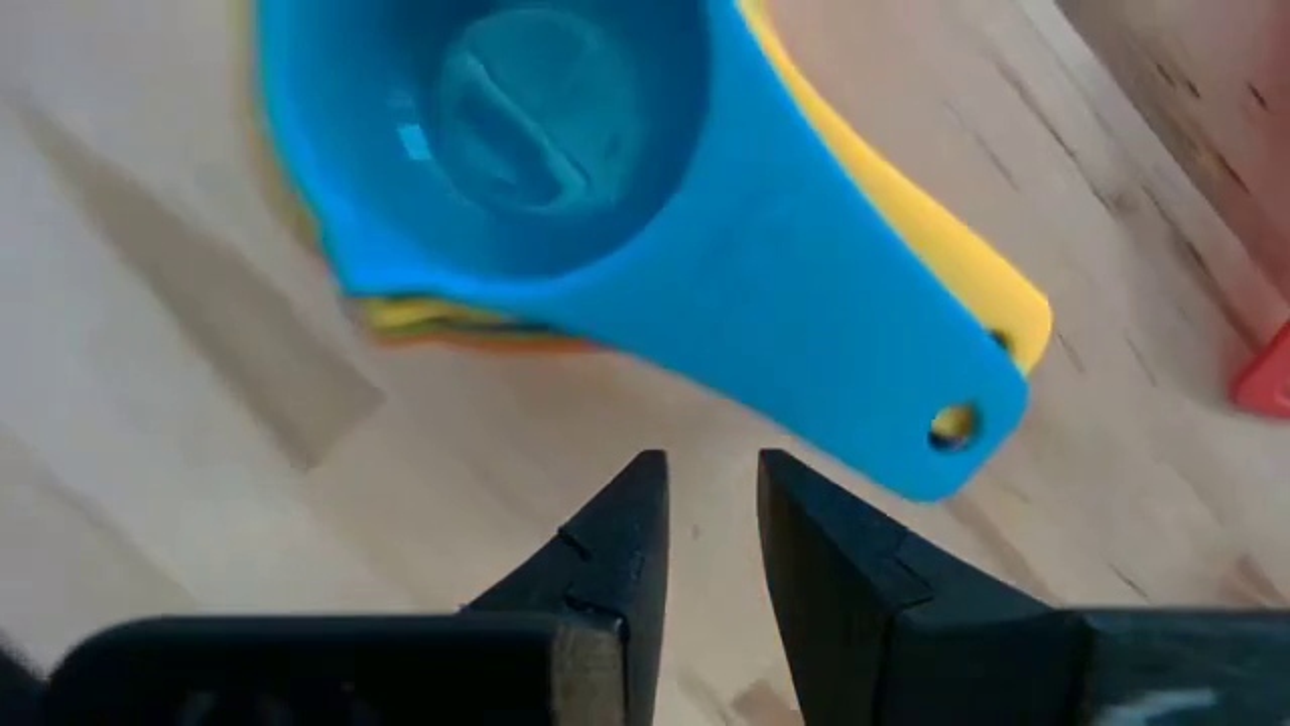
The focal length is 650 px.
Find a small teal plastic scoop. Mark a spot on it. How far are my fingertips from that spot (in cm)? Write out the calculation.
Where the fingertips would meet: pixel (719, 477), depth ≈ 10.9 cm
Small teal plastic scoop: pixel (561, 164), depth ≈ 11.3 cm
Forward = object depth - fingertip depth = 11.3 - 10.9 = 0.4 cm
Right of the fingertips ≈ -2.7 cm
Down from the fingertips ≈ -5.3 cm
Distance = sqrt(forward^2 + right^2 + down^2) = sqrt(0.4^2 + (-2.7)^2 + (-5.3)^2) = 6.0 cm
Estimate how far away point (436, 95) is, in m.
0.11
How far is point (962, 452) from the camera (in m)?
0.11
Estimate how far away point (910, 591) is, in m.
0.06
